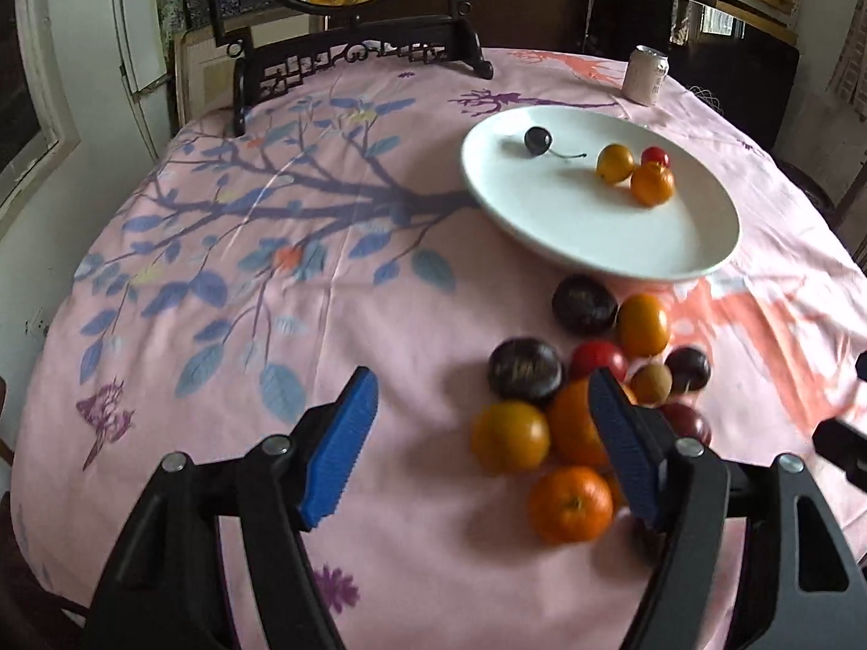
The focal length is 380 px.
**Suppose the fingers open to 81 millimetres. Is the dark cherry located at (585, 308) narrow enough to slip between them? Yes or no?**
Yes

**If the robot picked up the black carved stand located at (271, 70), would it need to carry it left or right to reach the small orange located at (571, 508)?**
right

**The dark cherry is fixed in place; which horizontal direction should the black carved stand located at (271, 70) be shifted to reach it?**
right

**Determine if the white plate located at (547, 200) sits right or left of the black carved stand located at (271, 70) in the picture.**
right

**Considering only the image's vertical axis, to reach the white plate located at (547, 200), which way does the small orange located at (571, 508) need to move?**
up

**Is the small orange located at (571, 508) positioned nearer to the camera than the white plate located at (547, 200), or farther away from it? Answer with closer or farther.**
closer

